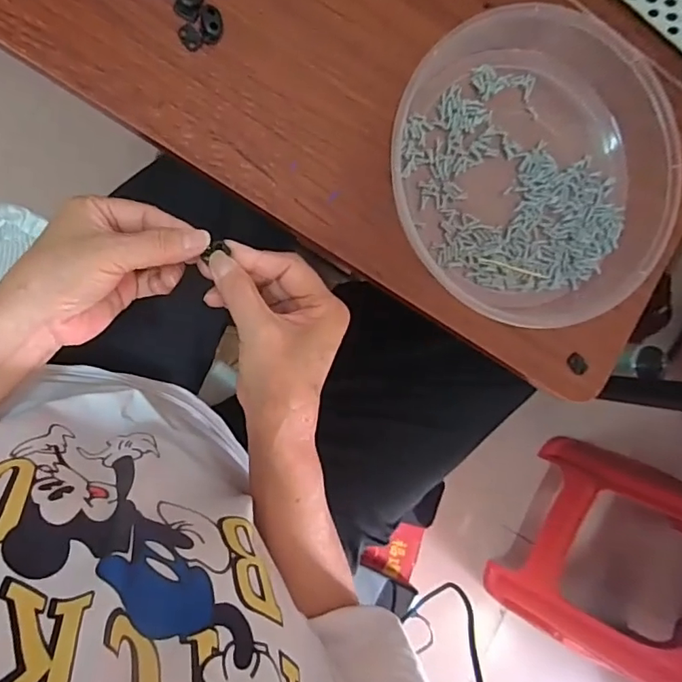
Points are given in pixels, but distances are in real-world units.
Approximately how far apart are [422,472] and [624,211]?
28.2 centimetres

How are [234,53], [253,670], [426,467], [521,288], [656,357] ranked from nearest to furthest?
[253,670] → [234,53] → [521,288] → [426,467] → [656,357]

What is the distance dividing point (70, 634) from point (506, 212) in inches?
16.45

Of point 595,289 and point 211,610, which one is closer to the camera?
point 211,610

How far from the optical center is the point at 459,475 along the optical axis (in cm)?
119.7

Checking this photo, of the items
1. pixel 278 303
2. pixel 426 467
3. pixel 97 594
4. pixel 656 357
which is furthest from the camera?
pixel 656 357

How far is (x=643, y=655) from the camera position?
83.8 cm

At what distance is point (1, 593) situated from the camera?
0.18m

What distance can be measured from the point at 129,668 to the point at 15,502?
90mm

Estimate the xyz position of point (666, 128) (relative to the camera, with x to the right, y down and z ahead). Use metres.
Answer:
(0.244, -0.166, 0.467)

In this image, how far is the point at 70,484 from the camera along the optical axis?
0.25 meters

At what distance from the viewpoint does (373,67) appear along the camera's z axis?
1.367 feet

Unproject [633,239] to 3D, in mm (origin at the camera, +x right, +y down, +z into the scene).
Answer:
(229, -82, 482)

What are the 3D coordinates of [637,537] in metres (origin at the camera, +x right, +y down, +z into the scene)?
(0.568, 0.392, 1.171)

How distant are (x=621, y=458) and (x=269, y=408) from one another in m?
0.88

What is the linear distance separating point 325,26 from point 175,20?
113 millimetres

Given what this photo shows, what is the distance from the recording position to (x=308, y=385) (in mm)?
316

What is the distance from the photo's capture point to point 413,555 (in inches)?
31.84

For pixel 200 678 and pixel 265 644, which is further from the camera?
pixel 265 644

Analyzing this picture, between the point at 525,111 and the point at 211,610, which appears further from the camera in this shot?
the point at 525,111

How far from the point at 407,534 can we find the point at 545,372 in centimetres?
43.5

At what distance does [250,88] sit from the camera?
1.291 feet

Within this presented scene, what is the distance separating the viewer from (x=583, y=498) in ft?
3.27
